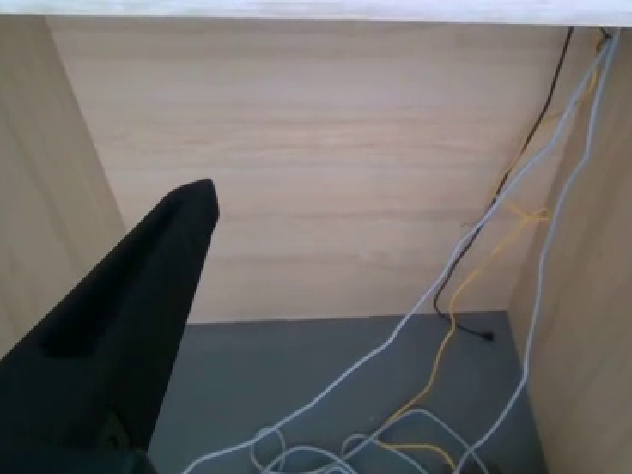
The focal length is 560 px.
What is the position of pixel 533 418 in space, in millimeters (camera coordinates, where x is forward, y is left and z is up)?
(1057, -421, -354)

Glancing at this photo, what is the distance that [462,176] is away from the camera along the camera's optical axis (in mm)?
927

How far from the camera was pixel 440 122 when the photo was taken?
0.85 m

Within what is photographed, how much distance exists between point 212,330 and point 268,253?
24.5 cm

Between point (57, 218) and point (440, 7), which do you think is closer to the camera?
point (440, 7)

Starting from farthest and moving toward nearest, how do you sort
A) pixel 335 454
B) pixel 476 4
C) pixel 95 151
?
1. pixel 335 454
2. pixel 95 151
3. pixel 476 4

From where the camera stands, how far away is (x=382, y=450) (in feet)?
3.44

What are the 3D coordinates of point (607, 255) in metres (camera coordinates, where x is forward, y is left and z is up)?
(0.762, -0.416, -0.028)

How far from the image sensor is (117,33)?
76.3 cm

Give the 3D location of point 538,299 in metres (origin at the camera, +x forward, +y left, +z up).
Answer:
(1.017, -0.416, -0.120)

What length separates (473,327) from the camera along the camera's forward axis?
3.849ft

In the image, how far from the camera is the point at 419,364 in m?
1.14

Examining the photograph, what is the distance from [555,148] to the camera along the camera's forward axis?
865 millimetres

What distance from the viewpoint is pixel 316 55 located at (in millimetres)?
779

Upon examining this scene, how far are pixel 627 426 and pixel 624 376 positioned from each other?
0.220 feet

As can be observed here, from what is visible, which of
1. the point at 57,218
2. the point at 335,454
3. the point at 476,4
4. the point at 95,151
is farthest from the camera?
the point at 335,454

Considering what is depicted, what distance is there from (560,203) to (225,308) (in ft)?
2.28

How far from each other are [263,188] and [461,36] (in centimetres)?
40.2

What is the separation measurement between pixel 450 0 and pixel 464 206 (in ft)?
2.54

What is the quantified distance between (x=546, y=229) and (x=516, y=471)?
0.45 metres

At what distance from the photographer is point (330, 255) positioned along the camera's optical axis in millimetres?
1078

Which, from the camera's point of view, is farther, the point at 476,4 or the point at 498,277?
the point at 498,277

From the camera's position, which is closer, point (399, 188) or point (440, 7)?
point (440, 7)
